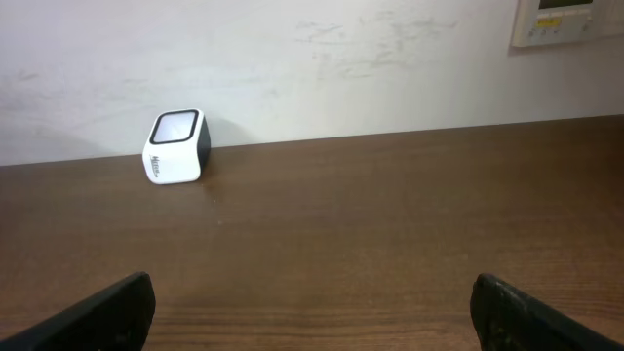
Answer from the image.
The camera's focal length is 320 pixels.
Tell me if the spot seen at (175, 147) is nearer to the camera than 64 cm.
yes
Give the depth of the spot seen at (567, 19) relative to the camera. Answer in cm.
51.5 cm
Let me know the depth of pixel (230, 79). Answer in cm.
57.7 cm
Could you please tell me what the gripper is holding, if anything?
The gripper doesn't appear to be holding anything.
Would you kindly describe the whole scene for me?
A mostly bare brown surface meets a pale, scuffed wall. A small white device with a dark face stands near the wall on the left, and part of another pale device shows at the top right. Two dark gripper tips reach in from the bottom corners.
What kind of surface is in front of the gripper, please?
It is a dark brown surface that looks like wood.
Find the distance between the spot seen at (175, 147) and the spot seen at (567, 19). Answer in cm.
67.1 cm
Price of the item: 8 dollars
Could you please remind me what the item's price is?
8 dollars
